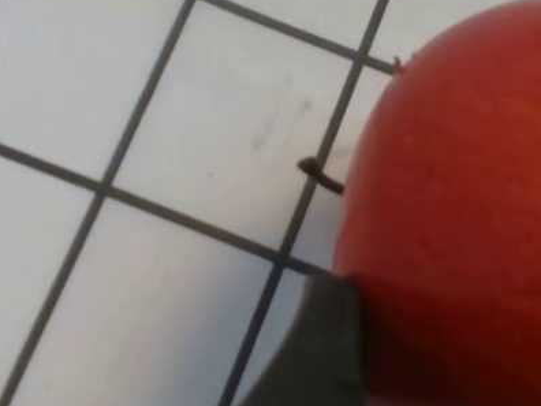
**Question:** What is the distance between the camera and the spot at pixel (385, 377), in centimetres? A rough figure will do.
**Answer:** 10 centimetres

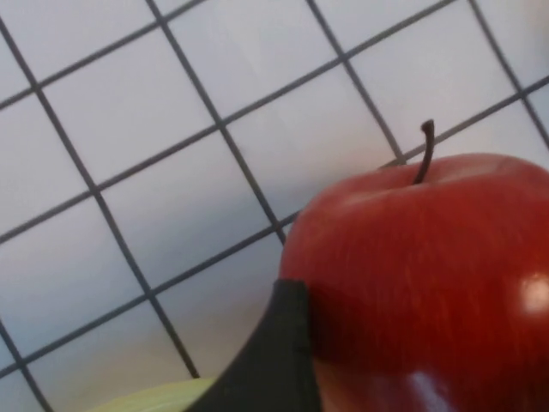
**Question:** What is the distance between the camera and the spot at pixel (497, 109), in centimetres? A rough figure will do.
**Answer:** 17 centimetres

